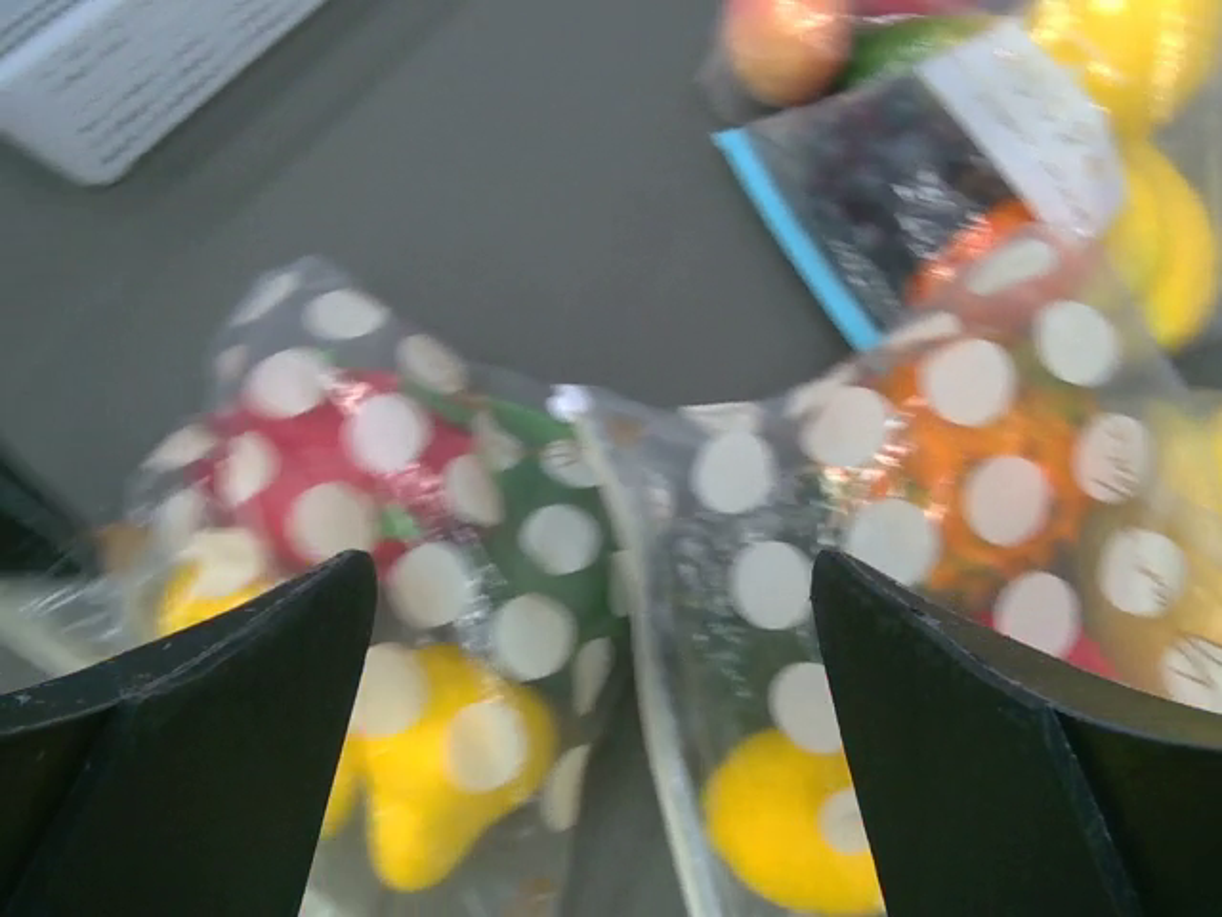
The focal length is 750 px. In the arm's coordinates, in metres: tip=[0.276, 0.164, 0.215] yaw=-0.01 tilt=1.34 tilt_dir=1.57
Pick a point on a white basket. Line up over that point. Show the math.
White basket: at (100, 75)
Where the gripper would land: (611, 707)
Offset right in the picture ≈ -0.284 m
Offset up in the picture ≈ 0.327 m
Picture right, in the arm's axes = (cos(yaw), sin(yaw)) = (cos(-0.01), sin(-0.01)) = (1.000, -0.010)
Picture up, in the arm's axes = (-sin(yaw), cos(yaw)) = (0.010, 1.000)
Move = offset right × picture right + offset up × picture up = -0.284 × (1.000, -0.010) + 0.327 × (0.010, 1.000) = (-0.281, 0.330) m
Goal = tip + move = (0.276, 0.164) + (-0.281, 0.330) = (-0.005, 0.494) m
Length of the move = √((-0.281)² + 0.330²) = 0.433 m
Lined up before moving (within 0.02 m)? 0.433 ≥ 0.02, so no
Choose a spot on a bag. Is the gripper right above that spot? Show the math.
Bag: at (1066, 119)
Where the gripper would land: (611, 707)
Offset right in the picture ≈ 0.189 m
Offset up in the picture ≈ 0.217 m
Picture right, in the arm's axes = (cos(yaw), sin(yaw)) = (cos(-0.01), sin(-0.01)) = (1.000, -0.010)
Picture up, in the arm's axes = (-sin(yaw), cos(yaw)) = (0.010, 1.000)
Move = offset right × picture right + offset up × picture up = 0.189 × (1.000, -0.010) + 0.217 × (0.010, 1.000) = (0.191, 0.215) m
Goal = tip + move = (0.276, 0.164) + (0.191, 0.215) = (0.467, 0.379) m
Length of the move = √(0.191² + 0.215²) = 0.288 m
Lined up (within 0.02 m)? 0.288 ≥ 0.02, so no
